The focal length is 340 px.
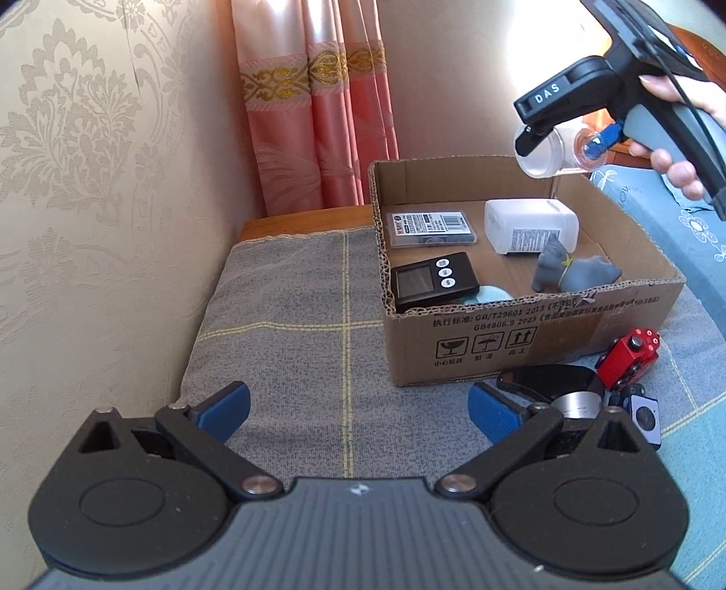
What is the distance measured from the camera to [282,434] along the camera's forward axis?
21.1cm

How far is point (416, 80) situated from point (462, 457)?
1.009 meters

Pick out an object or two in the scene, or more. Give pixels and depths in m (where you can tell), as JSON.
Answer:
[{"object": "black timer", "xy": [434, 279], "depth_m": 0.259}, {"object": "red toy", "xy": [631, 359], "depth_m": 0.174}, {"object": "jar", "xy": [542, 159]}, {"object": "small white cube", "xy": [645, 418]}, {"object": "labelled clear case", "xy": [431, 229]}, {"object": "white container", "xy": [529, 225], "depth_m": 0.275}]

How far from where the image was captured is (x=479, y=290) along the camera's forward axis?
0.246m

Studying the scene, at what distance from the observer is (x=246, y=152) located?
18.27 inches

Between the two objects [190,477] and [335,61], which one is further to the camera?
[335,61]

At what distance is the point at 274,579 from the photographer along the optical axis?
0.037 m

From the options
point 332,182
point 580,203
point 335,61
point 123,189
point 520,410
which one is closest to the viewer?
point 520,410

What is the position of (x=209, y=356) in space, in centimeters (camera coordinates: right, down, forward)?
(-12.6, 4.3, 26.5)

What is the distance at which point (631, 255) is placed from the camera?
0.245m

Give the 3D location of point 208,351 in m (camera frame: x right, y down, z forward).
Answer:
(-0.129, 0.041, 0.269)

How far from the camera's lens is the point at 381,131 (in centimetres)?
62.2

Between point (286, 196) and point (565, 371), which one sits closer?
point (565, 371)

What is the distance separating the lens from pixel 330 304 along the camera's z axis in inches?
11.84

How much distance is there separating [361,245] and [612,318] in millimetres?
257

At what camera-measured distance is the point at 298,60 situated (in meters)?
0.353

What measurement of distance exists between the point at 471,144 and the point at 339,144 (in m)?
0.720

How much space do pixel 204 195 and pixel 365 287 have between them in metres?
0.215
